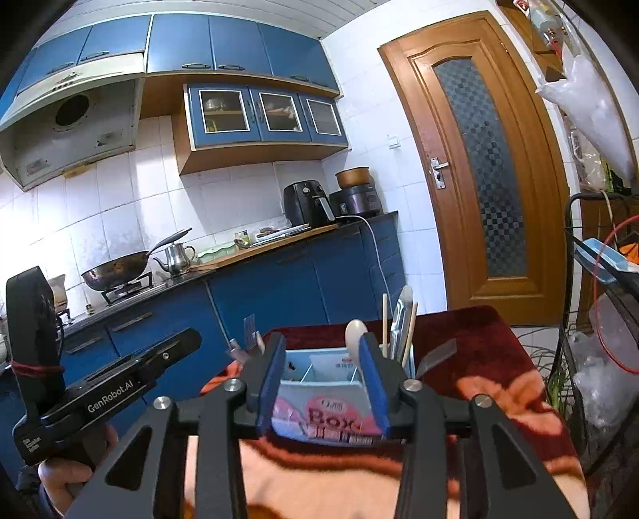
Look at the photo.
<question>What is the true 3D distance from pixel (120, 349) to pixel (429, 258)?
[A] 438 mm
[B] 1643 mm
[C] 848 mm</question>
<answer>[B]</answer>
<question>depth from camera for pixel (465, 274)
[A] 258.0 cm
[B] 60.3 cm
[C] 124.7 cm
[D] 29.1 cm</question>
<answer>[C]</answer>
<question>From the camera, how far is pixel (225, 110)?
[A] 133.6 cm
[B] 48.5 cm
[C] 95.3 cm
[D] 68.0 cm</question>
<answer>[C]</answer>
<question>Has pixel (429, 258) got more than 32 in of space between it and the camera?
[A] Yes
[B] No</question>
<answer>[A]</answer>
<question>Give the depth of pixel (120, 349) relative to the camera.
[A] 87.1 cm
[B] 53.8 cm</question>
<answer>[B]</answer>
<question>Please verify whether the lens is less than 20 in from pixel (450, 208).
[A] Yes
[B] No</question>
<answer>[B]</answer>
